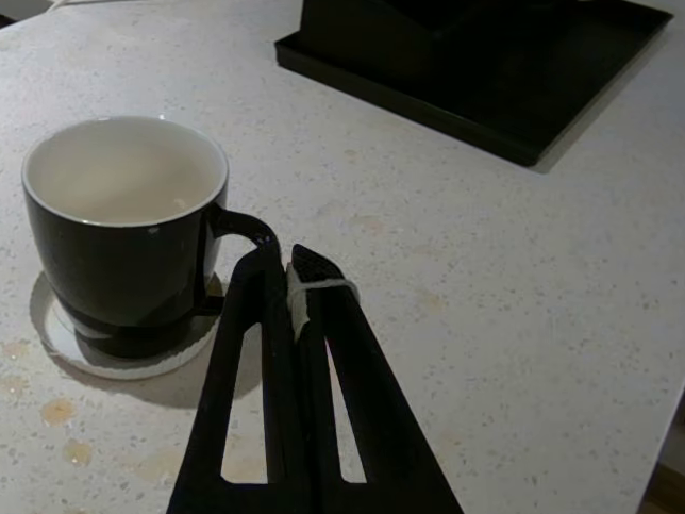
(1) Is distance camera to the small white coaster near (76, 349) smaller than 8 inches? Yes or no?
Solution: no
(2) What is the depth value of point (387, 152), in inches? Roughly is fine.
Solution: 21 inches
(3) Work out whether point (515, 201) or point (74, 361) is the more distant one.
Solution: point (515, 201)
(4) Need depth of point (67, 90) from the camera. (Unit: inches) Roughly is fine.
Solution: 21 inches
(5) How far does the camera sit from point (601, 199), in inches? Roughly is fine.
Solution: 21 inches
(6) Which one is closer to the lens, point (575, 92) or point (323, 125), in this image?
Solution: point (323, 125)
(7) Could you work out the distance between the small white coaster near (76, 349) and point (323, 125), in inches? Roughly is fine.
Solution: 11 inches
